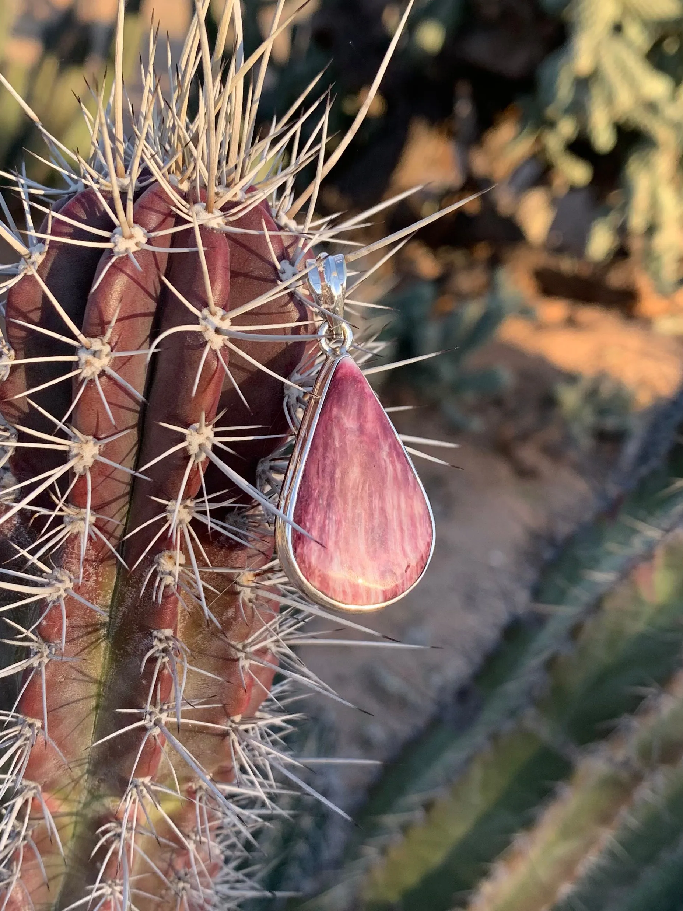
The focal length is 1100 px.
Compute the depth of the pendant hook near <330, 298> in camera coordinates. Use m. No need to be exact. 0.16m
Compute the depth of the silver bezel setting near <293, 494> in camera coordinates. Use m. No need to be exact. 0.16m
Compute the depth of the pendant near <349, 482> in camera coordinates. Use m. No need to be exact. 0.16m
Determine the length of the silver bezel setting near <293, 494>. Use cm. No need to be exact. 4cm
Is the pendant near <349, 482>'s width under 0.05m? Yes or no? Yes
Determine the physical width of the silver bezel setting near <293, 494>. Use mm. 21mm
